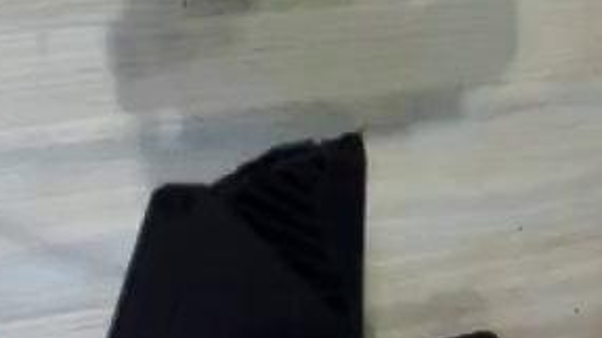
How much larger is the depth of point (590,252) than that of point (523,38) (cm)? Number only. 6.0
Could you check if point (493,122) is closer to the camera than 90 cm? yes
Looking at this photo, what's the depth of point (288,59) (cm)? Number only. 36.1
